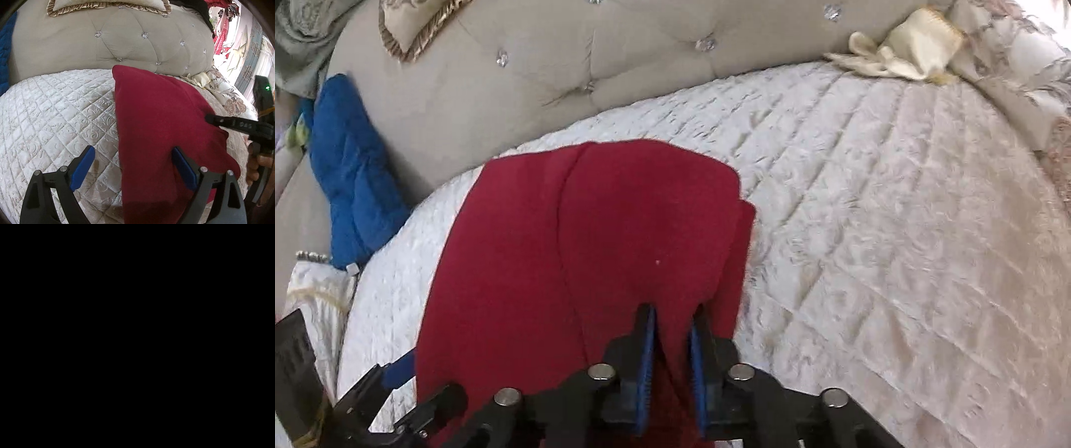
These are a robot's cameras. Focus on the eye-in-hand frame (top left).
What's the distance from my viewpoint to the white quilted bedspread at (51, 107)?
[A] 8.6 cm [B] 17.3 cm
B
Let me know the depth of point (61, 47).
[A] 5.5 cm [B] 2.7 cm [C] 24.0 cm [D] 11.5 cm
C
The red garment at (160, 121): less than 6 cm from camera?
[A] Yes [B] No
B
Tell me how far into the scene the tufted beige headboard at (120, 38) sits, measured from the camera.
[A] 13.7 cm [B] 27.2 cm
B
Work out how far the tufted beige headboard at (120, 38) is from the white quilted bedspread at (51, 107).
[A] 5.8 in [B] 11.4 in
B
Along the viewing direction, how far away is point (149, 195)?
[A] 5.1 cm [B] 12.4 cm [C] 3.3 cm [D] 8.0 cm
D
